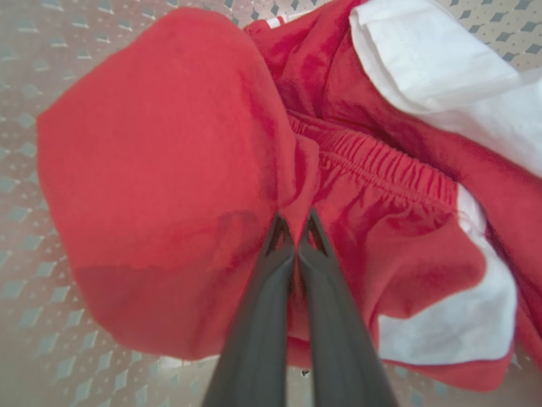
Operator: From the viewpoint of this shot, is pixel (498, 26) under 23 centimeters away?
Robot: Yes
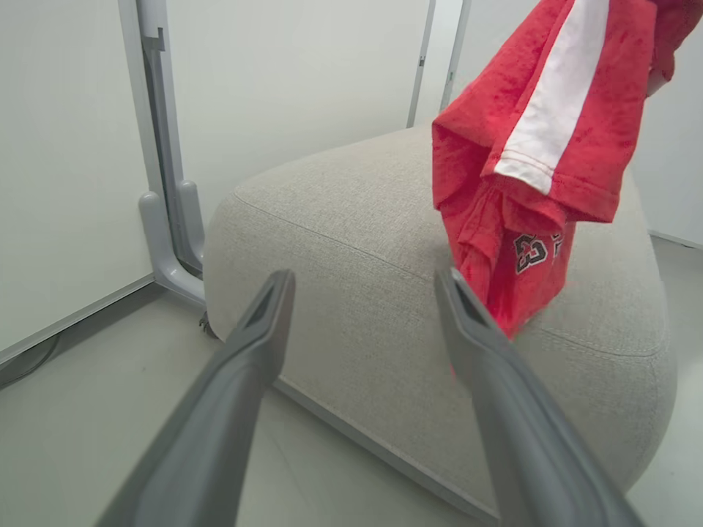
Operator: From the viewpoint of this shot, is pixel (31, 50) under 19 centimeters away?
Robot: No
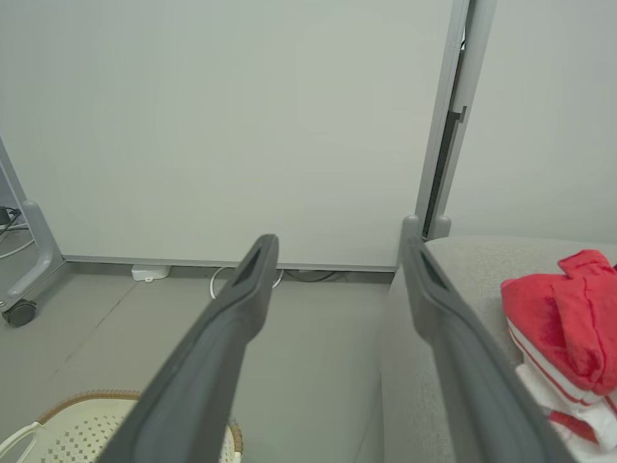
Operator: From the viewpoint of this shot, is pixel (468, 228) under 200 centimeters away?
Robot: Yes
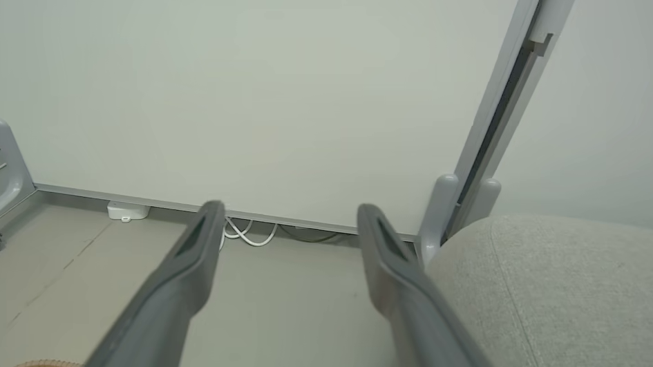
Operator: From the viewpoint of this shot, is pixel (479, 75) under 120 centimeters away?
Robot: Yes
